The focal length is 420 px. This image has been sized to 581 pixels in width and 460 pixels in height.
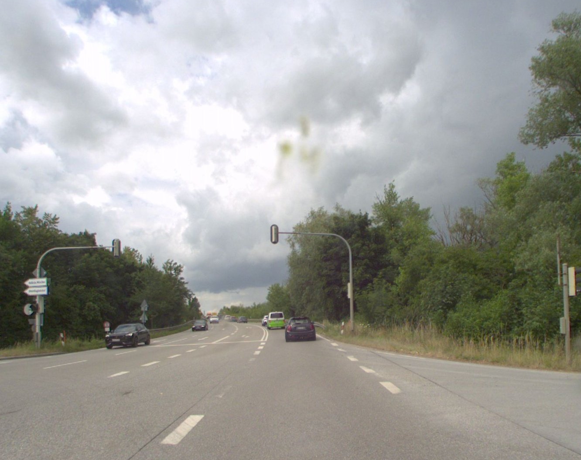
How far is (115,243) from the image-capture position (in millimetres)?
23551

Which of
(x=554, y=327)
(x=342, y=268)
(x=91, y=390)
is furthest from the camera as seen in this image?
(x=342, y=268)

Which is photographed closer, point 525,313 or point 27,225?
point 525,313

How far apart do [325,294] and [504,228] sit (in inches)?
773

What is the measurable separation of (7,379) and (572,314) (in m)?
17.9

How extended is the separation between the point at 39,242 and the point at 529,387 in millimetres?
50837

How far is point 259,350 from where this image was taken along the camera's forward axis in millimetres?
18086

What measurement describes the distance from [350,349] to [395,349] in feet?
6.24

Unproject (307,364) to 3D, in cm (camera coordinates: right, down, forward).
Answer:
(52, 406, 1243)

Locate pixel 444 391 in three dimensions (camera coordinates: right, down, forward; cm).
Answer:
(301, 308, 780)

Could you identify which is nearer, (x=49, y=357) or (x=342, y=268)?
(x=49, y=357)

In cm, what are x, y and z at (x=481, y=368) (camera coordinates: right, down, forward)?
(546, 387, 1151)

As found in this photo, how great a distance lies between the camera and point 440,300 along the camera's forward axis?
18.7m

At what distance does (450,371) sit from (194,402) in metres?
6.84

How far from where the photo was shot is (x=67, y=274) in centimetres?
4891

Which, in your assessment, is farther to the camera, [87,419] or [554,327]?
[554,327]

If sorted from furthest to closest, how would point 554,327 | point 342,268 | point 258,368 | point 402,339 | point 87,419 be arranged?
point 342,268 → point 402,339 → point 554,327 → point 258,368 → point 87,419

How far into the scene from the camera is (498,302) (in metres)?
17.5

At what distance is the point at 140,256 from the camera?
242 ft

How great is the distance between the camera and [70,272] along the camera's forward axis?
48.3 meters

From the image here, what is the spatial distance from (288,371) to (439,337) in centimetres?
923

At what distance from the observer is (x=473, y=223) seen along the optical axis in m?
44.3

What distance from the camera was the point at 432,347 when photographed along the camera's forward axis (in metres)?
15.6
